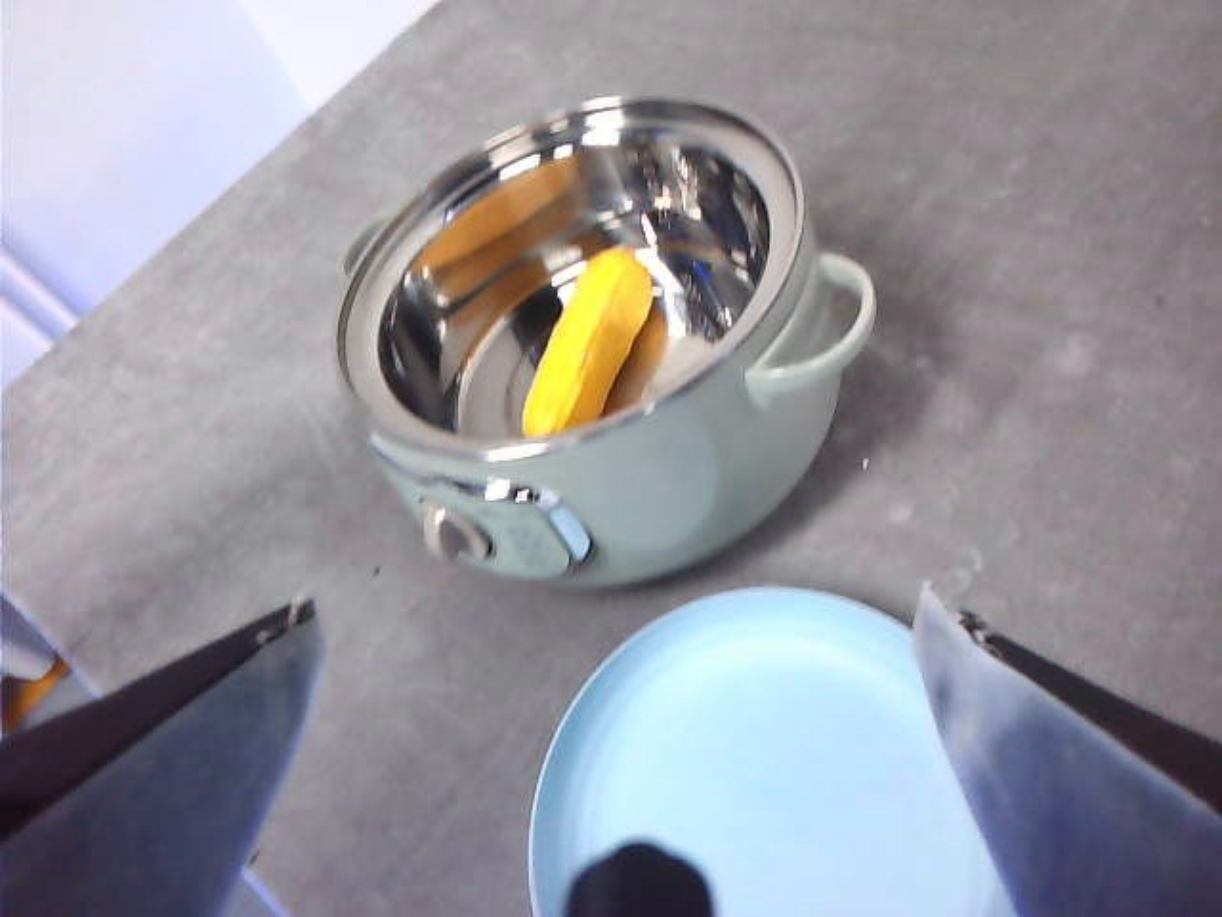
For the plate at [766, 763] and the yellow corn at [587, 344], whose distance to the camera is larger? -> The farther one is the yellow corn.
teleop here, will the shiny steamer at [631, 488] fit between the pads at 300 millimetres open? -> Yes.
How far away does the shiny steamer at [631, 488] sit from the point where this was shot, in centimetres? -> Maybe 36.6 centimetres.
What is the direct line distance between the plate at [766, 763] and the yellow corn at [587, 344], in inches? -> Somewhere around 8.7 inches.
